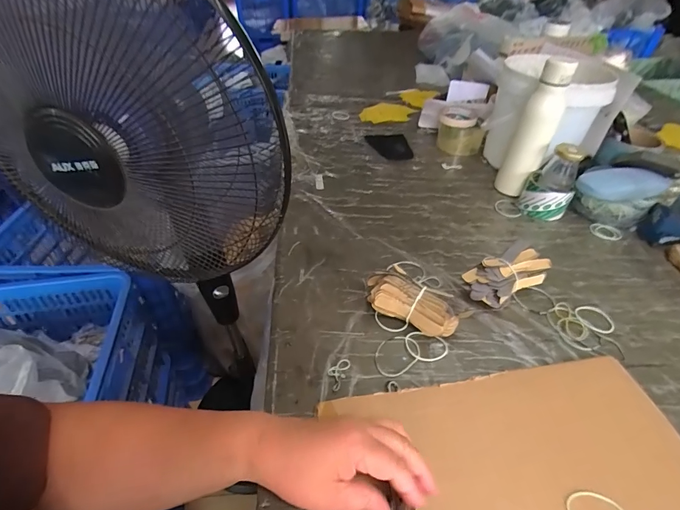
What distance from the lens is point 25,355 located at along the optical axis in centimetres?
48.5

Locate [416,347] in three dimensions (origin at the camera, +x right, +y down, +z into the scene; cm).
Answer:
(9.5, 11.6, 45.8)

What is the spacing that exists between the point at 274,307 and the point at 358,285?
0.407 ft

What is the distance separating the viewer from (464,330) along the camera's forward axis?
0.479 meters

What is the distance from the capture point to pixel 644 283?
56.1 cm

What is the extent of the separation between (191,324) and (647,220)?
1.019 metres

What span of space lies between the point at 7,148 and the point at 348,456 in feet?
1.496

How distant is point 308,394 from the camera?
40.1cm

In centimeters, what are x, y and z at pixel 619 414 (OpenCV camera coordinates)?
(29.6, 16.9, 39.0)

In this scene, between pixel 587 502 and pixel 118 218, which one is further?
pixel 118 218

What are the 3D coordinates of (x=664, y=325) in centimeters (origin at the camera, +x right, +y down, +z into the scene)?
(44.1, 9.6, 49.9)

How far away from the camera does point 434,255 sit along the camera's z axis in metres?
0.592

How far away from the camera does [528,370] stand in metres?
0.430

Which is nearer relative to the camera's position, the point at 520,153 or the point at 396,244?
the point at 396,244

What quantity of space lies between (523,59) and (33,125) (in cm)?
86.6

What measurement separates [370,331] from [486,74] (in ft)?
2.860

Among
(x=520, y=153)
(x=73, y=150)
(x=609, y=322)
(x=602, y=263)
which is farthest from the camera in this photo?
(x=520, y=153)

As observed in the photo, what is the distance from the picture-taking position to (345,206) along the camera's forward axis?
2.258ft

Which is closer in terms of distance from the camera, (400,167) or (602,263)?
(602,263)

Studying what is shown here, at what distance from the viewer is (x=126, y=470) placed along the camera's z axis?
0.289m

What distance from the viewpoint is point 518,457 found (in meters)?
0.356

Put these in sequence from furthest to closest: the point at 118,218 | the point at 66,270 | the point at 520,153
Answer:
the point at 66,270, the point at 520,153, the point at 118,218

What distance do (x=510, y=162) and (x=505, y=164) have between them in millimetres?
15
